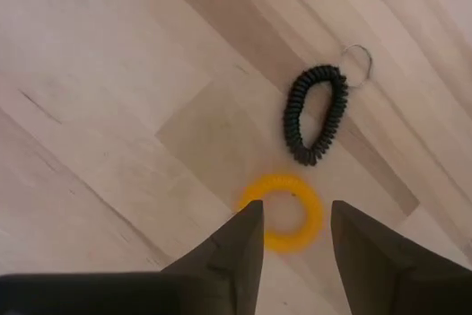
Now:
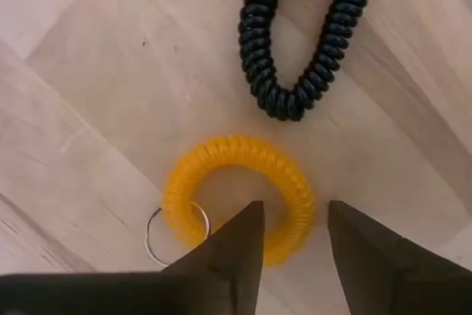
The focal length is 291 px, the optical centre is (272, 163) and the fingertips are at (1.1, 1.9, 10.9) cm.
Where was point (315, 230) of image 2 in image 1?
[322, 225]
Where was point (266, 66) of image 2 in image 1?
[298, 138]
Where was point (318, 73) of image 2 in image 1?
[323, 140]
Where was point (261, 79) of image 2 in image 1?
[297, 143]
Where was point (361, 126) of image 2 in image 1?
[346, 168]
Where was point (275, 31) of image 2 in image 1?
[302, 120]
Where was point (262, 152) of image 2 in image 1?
[293, 183]
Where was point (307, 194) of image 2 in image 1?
[318, 205]
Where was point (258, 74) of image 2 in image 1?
[296, 141]
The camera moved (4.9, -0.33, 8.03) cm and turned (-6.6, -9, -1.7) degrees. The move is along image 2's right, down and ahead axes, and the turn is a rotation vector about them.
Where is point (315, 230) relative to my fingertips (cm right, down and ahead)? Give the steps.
In image 1: (322, 225)
Lens distortion: small
With the camera's turn undone = (322, 225) rotated by (6.6, 9, 1.7) degrees = (368, 195)
Parallax in x = 368 - 315 = 53 px
Pixels from centre = 368 - 272 = 96 px
Depth = (focal length * move right - pixels from centre * move ahead) / parallax = (291 * 4.9 - 96 * 8.03) / 53 = (1425.9 - 770.88) / 53 = 655.02 / 53 = 12.4 cm
Right of the camera = (x - centre x) * depth / focal length = (315 - 272) * 12.4 / 291 = 1.8 cm
Down from the camera = (y - centre y) * depth / focal length = (230 - 163) * 12.4 / 291 = 2.9 cm
From the fingertips = (right, down, depth) - fingertips = (1.8, 2.9, 12.4) - (1.1, 1.9, 10.9) = (0.7, 1.0, 1.5) cm
Is that point where the fingertips would close? maybe
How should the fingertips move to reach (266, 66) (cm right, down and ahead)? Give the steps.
In image 1: (298, 138)
Lens distortion: small
With the camera's turn undone = (298, 138) rotated by (6.6, 9, 1.7) degrees = (347, 104)
Parallax in x = 347 - 266 = 81 px
Pixels from centre = 347 - 272 = 75 px
Depth = (focal length * move right - pixels from centre * move ahead) / parallax = (291 * 4.9 - 75 * 8.03) / 81 = (1425.9 - 602.25) / 81 = 823.65 / 81 = 10.2 cm
Right of the camera = (x - centre x) * depth / focal length = (266 - 272) * 10.2 / 291 = -0.2 cm
Down from the camera = (y - centre y) * depth / focal length = (66 - 163) * 10.2 / 291 = -3.4 cm
From the fingertips = (right, down, depth) - fingertips = (-0.2, -3.4, 10.2) - (1.1, 1.9, 10.9) = (-1.3, -5.3, -0.7) cm
Is that point where the fingertips would close? no
